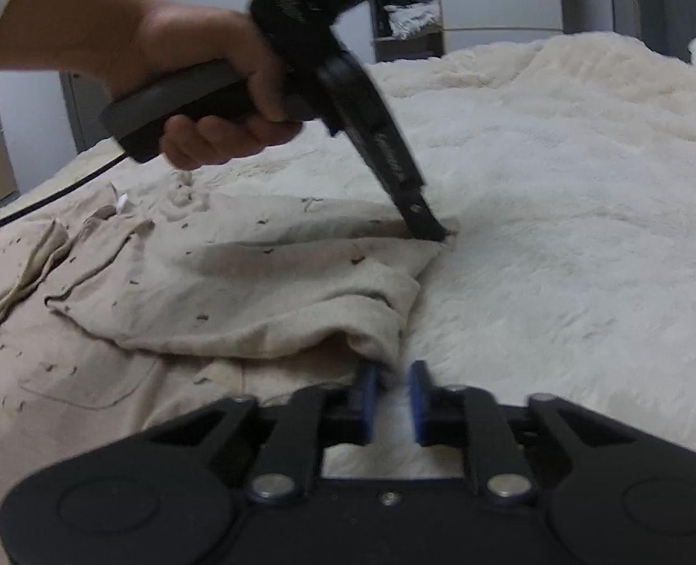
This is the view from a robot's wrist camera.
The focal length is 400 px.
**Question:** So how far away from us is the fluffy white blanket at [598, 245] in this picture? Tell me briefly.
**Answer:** The depth is 201 mm.

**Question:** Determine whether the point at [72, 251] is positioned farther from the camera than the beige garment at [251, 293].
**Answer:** Yes.

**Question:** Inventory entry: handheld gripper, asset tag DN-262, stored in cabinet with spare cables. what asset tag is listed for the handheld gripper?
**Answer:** The listed asset tag is DN-262.

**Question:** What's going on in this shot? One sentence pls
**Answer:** A hand holding a black gripper tool pinches the edge of a beige patterned cloth lying on a fluffy white surface, with another black gripper in the foreground.

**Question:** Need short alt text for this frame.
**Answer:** Black gripper tool pinching beige fabric

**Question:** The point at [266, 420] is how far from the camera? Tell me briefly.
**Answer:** It's about 85 mm away.

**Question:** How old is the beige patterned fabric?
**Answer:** The photo doesn't show how old the fabric is.

